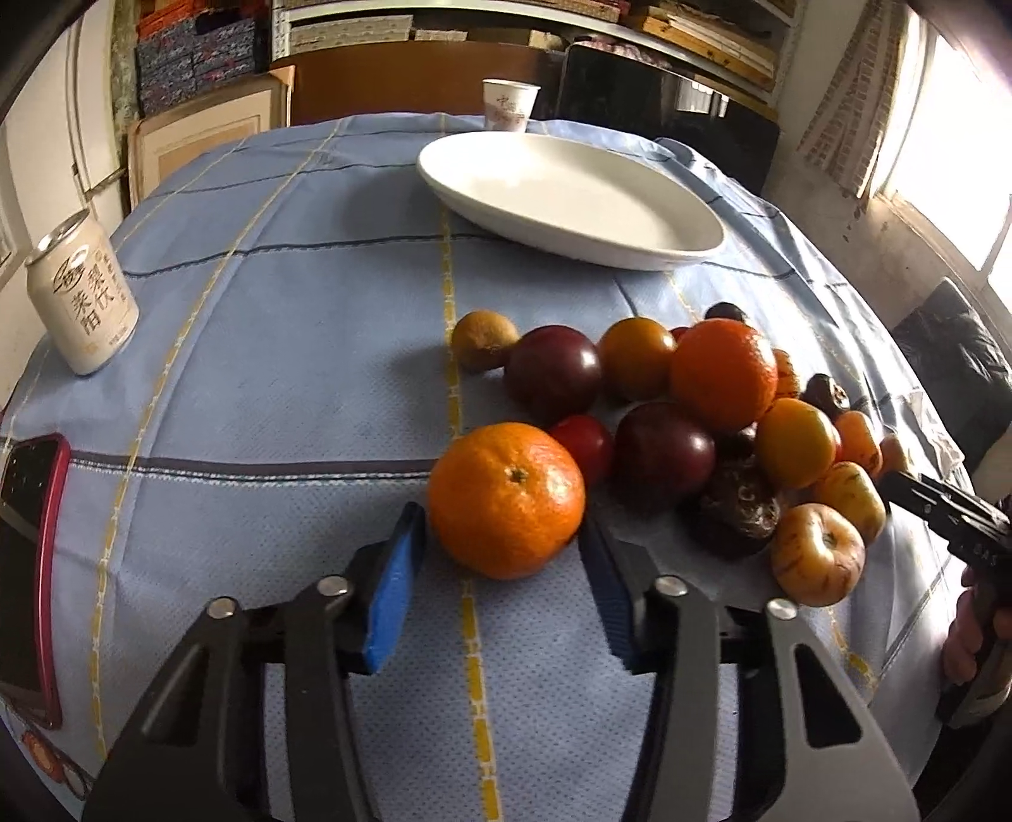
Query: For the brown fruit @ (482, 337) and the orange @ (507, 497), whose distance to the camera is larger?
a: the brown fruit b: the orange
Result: a
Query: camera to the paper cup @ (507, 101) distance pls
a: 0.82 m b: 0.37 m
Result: b
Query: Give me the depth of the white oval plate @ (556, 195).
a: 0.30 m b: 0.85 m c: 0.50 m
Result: a
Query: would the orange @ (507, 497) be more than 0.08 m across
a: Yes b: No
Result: b
